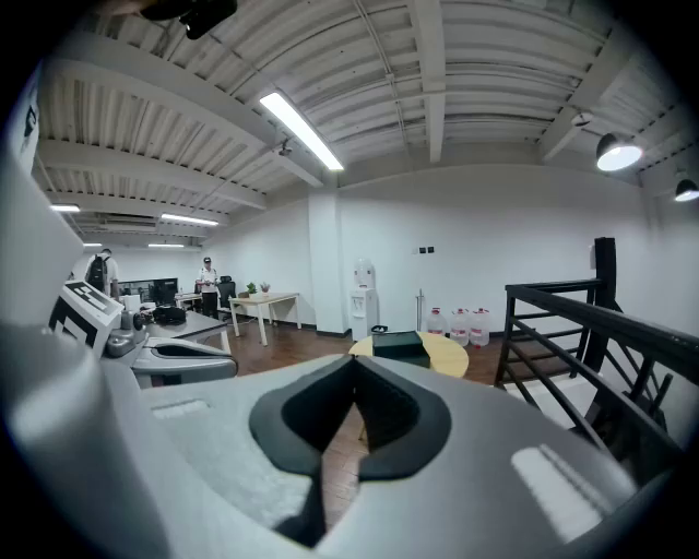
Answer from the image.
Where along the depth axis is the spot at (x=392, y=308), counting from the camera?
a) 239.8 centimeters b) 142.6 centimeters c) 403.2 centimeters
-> a) 239.8 centimeters
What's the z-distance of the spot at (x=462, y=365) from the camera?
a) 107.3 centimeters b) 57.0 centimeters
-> b) 57.0 centimeters
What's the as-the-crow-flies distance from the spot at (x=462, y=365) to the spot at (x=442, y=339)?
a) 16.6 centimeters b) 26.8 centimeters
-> b) 26.8 centimeters
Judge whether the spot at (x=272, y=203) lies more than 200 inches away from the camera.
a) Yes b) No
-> b) No
